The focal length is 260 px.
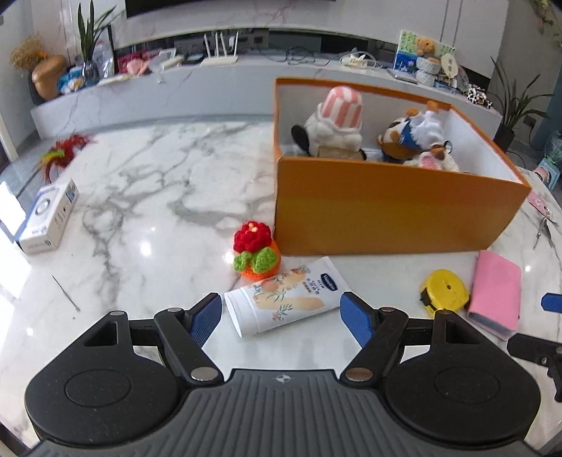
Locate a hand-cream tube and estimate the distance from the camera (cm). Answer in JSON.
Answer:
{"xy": [284, 304], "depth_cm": 19.3}

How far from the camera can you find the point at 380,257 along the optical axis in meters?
0.26

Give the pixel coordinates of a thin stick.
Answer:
(66,294)

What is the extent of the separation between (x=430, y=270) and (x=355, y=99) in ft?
0.69

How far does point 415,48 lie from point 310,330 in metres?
1.59

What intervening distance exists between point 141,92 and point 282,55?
2.663 feet

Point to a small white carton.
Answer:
[47, 218]

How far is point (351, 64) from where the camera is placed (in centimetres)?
116.3

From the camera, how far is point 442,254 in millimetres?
258

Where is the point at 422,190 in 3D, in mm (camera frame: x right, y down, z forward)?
(113, -31, 189)

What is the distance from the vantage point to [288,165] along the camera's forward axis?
174 millimetres

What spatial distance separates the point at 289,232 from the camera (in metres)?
0.23

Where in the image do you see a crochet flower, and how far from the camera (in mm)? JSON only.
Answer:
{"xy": [254, 248], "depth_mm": 200}

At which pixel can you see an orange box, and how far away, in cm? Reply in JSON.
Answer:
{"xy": [387, 210], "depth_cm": 20.7}

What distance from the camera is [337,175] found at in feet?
0.59

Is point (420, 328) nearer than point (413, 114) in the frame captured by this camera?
Yes

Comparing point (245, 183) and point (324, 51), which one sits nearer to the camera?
point (245, 183)

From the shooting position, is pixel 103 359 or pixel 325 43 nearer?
pixel 103 359

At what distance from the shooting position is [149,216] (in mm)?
286

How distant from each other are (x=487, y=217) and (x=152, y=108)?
5.139ft

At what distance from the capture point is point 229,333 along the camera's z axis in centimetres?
20.6

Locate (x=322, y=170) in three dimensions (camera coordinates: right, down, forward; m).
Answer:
(0.028, -0.040, 0.177)

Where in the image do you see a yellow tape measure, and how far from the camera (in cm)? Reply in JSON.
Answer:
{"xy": [445, 292], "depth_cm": 20.7}
